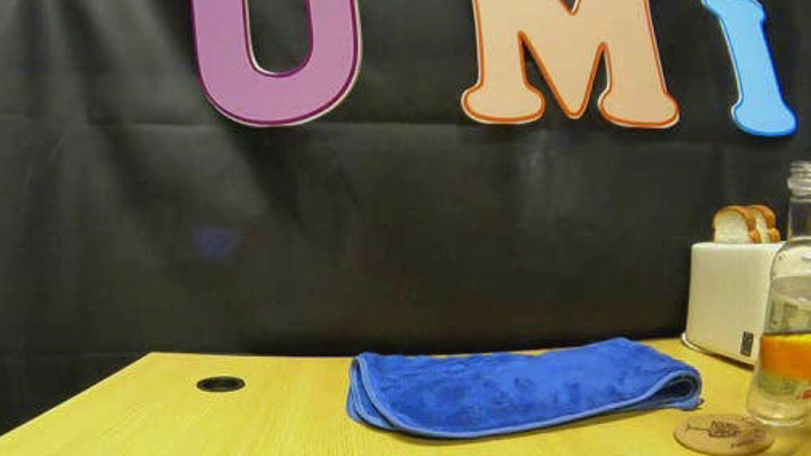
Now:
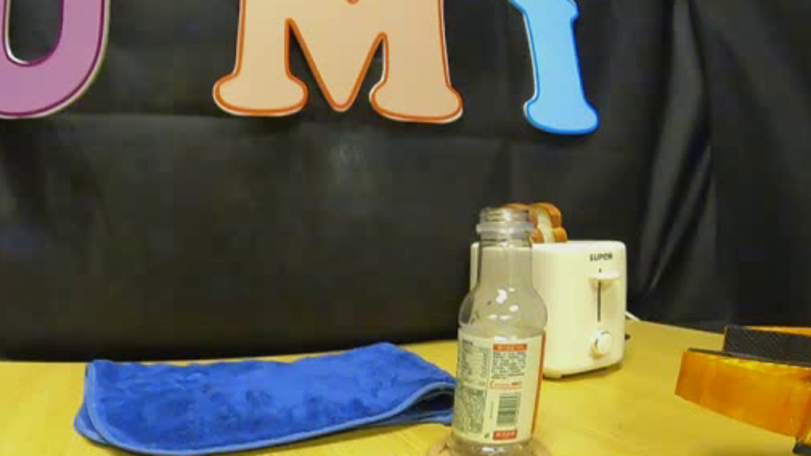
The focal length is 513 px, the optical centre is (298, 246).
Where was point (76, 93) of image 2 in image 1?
[333, 104]
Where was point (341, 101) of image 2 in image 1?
[574, 109]
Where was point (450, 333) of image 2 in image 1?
[676, 328]
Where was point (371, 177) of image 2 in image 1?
[602, 181]
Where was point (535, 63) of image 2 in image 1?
[736, 67]
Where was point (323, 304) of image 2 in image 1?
[560, 303]
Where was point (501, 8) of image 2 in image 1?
[698, 14]
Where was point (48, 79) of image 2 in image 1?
[302, 90]
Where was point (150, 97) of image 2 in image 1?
[398, 106]
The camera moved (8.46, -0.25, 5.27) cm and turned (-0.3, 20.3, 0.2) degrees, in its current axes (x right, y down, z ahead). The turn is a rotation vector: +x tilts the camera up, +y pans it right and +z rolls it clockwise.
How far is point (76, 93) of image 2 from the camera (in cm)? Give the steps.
Same point in image 1: (333, 104)
Lens distortion: too large to triangulate
Depth by eye: about 54.2 cm
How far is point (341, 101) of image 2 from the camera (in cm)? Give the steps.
Same point in image 1: (574, 109)
Lens distortion: too large to triangulate
Depth by eye: about 63.8 cm
